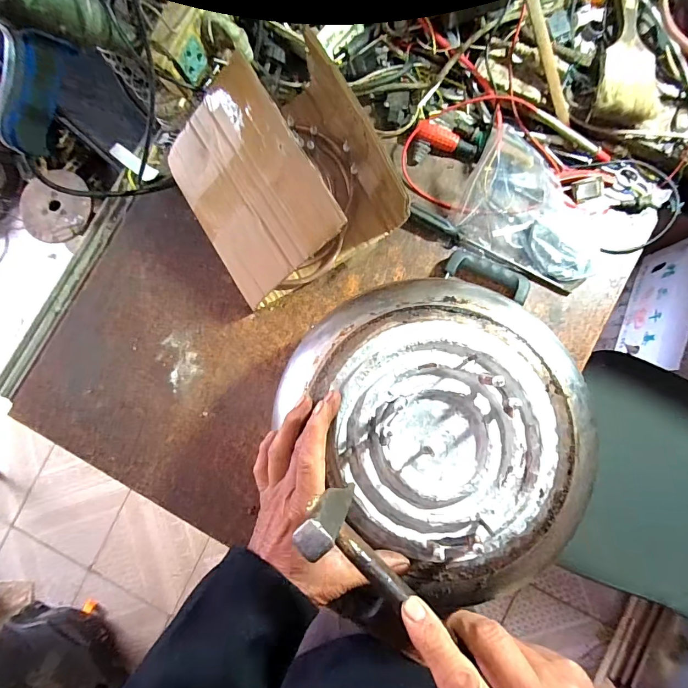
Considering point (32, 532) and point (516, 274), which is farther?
point (32, 532)

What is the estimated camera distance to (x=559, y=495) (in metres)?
0.337

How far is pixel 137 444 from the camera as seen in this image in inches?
19.82

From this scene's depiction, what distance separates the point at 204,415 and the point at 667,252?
4.530 ft

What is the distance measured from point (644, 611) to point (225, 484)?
4.208 ft

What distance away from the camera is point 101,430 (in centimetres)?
50.8

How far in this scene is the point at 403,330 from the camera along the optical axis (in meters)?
0.363

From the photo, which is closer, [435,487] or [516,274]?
[435,487]

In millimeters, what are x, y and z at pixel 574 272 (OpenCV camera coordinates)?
(276, -85, 484)

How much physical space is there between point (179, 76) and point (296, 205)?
18.5cm

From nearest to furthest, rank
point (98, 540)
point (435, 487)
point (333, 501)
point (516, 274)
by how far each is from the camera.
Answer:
1. point (333, 501)
2. point (435, 487)
3. point (516, 274)
4. point (98, 540)

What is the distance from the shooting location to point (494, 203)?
492mm

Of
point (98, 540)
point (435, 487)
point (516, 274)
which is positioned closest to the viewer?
point (435, 487)

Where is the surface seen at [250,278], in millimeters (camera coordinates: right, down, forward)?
(-110, -76, 474)

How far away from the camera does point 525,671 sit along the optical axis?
0.225m

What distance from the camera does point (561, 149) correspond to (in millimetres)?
514

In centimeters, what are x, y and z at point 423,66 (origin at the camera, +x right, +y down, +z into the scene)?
(10.4, -36.2, 52.9)

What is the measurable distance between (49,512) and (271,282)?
1.343m

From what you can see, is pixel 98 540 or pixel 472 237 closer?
pixel 472 237

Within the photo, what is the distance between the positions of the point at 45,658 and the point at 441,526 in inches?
56.70

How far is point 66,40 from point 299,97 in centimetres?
25.0

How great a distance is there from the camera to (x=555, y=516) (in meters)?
0.336

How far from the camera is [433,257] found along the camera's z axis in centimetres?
50.8
